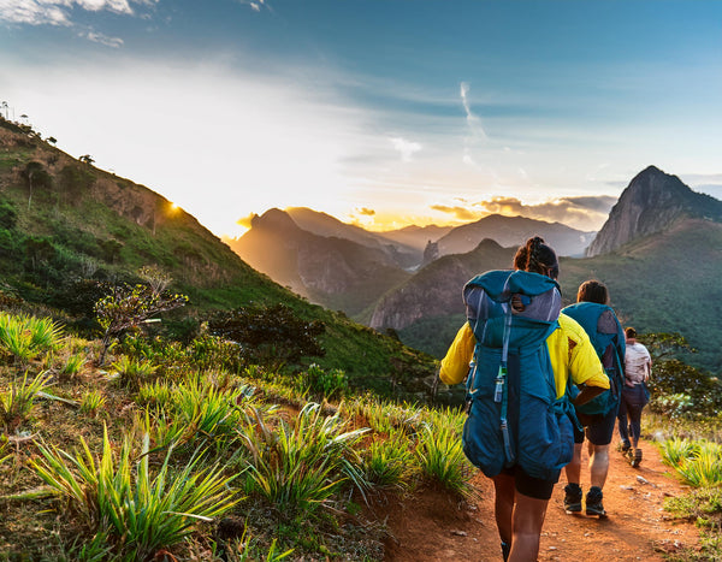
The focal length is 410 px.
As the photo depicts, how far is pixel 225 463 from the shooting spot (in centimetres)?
317

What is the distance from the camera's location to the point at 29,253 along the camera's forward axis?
3475 centimetres

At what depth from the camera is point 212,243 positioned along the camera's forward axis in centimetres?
6512

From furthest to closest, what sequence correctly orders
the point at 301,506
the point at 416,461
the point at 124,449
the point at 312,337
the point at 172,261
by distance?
the point at 172,261, the point at 312,337, the point at 416,461, the point at 301,506, the point at 124,449

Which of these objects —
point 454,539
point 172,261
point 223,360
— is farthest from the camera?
point 172,261

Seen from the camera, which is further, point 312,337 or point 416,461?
point 312,337

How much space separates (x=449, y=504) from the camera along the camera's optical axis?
4.08m

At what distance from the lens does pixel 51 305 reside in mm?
26141

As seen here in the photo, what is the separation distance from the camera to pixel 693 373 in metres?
19.9

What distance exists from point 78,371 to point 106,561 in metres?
3.62

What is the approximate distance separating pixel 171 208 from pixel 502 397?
74833 millimetres

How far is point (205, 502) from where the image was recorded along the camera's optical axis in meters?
2.33

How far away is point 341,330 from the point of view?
5038 cm

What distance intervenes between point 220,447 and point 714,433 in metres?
11.2

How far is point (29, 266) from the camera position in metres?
33.4

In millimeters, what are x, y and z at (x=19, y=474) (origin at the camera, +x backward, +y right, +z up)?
(-2447, -2035, -1156)

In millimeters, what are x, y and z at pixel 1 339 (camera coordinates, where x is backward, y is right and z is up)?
(-5027, -4401, -722)

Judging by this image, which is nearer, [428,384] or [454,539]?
[454,539]

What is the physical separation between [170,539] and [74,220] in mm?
53944

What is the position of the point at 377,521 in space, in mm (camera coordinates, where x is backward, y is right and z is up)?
(-3371, 133, -1977)

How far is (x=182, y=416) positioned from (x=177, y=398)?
1.43 ft

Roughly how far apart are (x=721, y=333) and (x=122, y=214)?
100745mm
